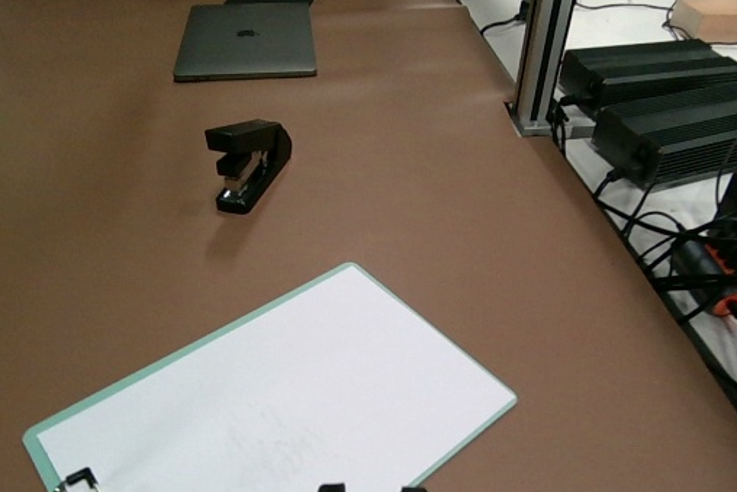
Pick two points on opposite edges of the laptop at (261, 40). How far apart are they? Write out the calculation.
Actual size ≈ 20.9 cm
Edges: (182, 43), (313, 39)
Size in pixels = √((313 − 182)² + (43 − 39)²) = 131 px
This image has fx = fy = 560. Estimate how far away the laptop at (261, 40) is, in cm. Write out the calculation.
Depth = focal length × actual size / size in pixels = 560 × 20.9 / 131 = 89.3 cm
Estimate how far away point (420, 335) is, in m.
0.495
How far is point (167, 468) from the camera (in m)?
0.396
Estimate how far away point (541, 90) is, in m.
0.756
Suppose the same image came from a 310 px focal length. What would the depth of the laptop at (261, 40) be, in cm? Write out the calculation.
Depth = focal length × actual size / size in pixels = 310 × 20.9 / 131 = 49.5 cm
